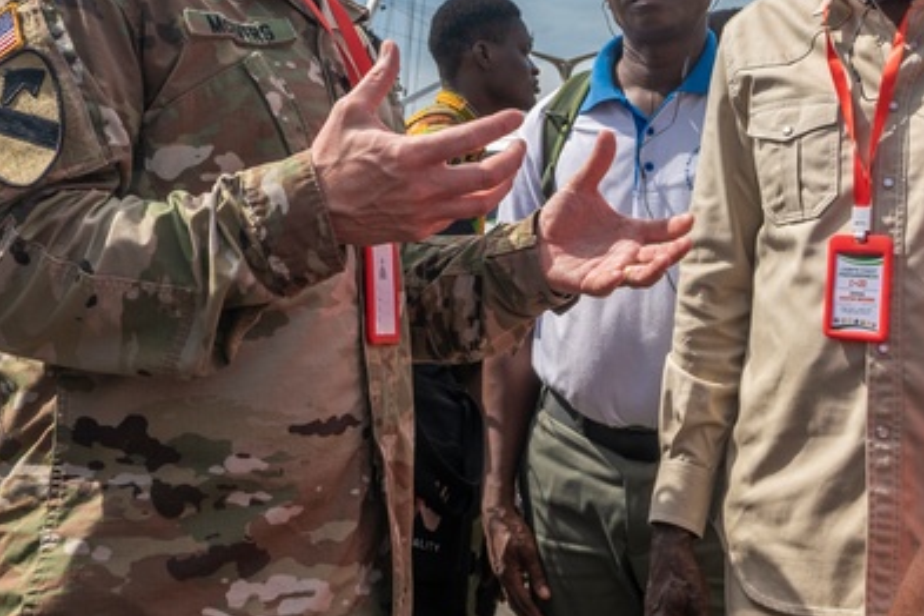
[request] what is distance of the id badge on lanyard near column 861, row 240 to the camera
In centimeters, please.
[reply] 203.6 cm.
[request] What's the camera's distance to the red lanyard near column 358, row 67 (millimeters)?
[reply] 1903 mm.
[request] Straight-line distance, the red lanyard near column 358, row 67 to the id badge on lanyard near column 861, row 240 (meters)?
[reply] 0.578 m.
